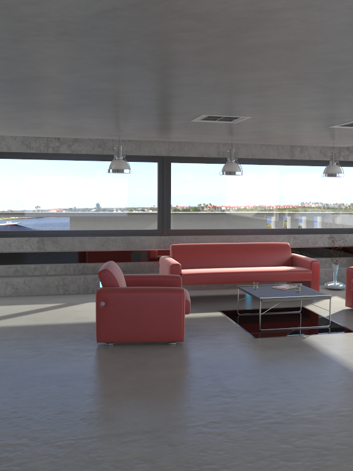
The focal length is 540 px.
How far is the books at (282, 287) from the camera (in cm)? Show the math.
Edges: (272, 288), (295, 285)
Actual span ≈ 34.3 cm
Span in the image = sqrt((295 - 272)^2 + (288 - 285)^2) = 23 px
Distance from the camera = focal length * actual span / span in the image = 540 * 34.3 / 23 = 805.3 cm
